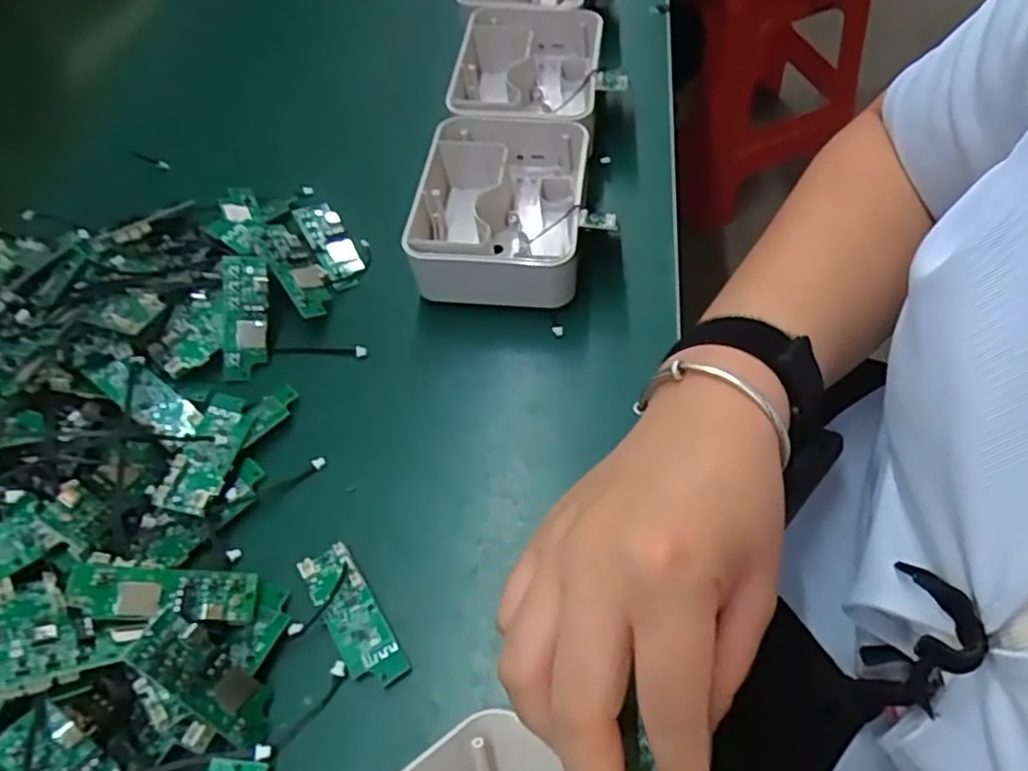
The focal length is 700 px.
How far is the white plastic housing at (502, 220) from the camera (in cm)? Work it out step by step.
Opposite edges: (495, 117), (496, 306)
Real span ≈ 11.9 cm
Apparent span = √((496 - 495)² + (306 - 117)²) = 189 px
Distance = focal length × real span / apparent span = 700 × 11.9 / 189 = 44.1 cm
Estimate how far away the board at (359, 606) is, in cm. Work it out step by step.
Opposite edges: (318, 555), (388, 686)
Real span ≈ 6.8 cm
Apparent span = √((388 - 318)² + (686 - 555)²) = 149 px
Distance = focal length × real span / apparent span = 700 × 6.8 / 149 = 31.9 cm
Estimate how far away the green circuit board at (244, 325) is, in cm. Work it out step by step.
Opposite edges: (243, 256), (248, 379)
Real span ≈ 7.1 cm
Apparent span = √((248 - 243)² + (379 - 256)²) = 123 px
Distance = focal length × real span / apparent span = 700 × 7.1 / 123 = 40.4 cm
